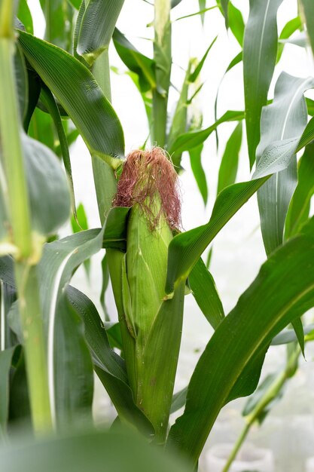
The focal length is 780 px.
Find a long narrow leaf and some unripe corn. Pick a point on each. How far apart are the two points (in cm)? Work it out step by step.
Long narrow leaf: at (76, 95), depth ≈ 78.4 cm
Unripe corn: at (145, 254), depth ≈ 78.7 cm
Offset in the image plane ≈ 17.5 cm
Depth offset = 78.7 − 78.4 = 0.3 cm
Total distance = √(offset in the image plane² + depth offset²) = √(17.5² + 0.3²) = 17.5 cm
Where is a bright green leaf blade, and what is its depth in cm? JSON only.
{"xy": [55, 323], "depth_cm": 64.5}
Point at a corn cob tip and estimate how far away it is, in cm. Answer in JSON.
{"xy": [150, 187], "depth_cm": 81.3}
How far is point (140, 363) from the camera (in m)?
0.79
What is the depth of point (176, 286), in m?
0.78
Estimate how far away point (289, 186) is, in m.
0.84
